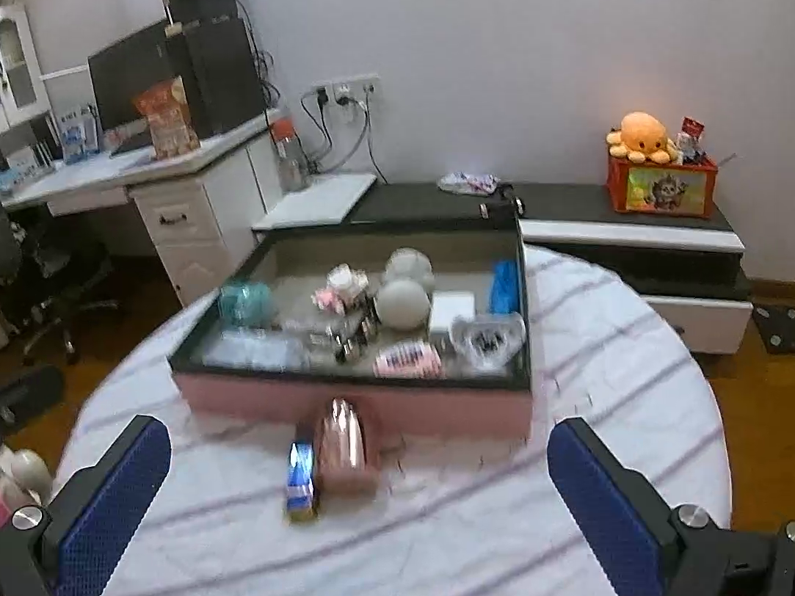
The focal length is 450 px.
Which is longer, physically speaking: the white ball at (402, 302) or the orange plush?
The orange plush

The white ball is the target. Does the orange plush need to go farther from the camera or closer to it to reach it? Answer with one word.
Closer

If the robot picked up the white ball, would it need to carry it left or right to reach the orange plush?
Right

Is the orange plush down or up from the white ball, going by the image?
Up

